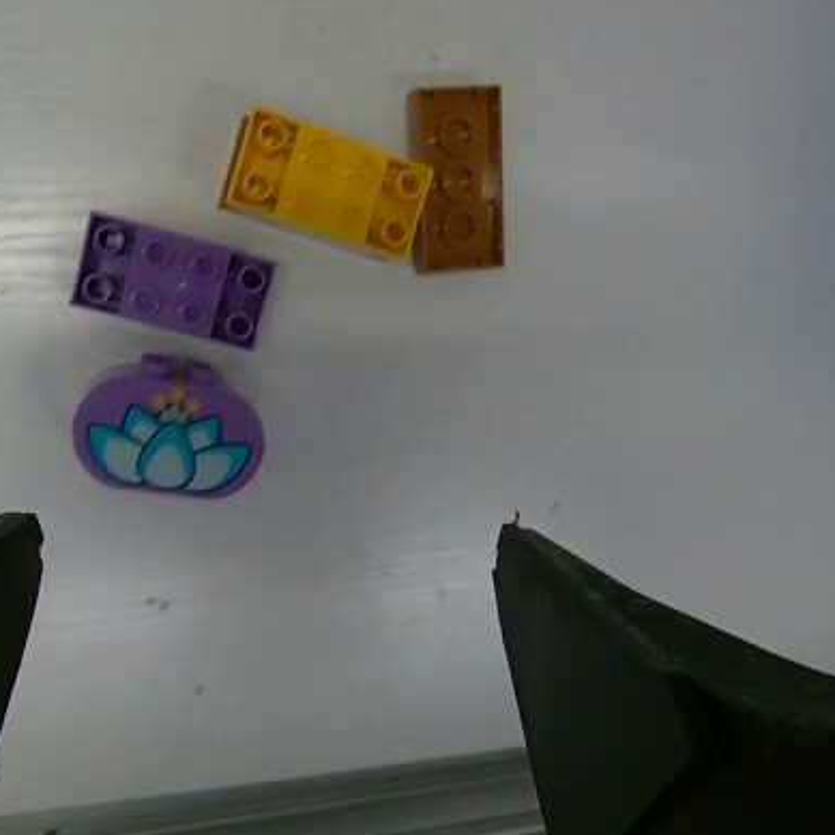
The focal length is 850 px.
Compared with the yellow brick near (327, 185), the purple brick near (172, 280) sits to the left in the photo.
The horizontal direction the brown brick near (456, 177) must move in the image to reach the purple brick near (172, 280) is left.
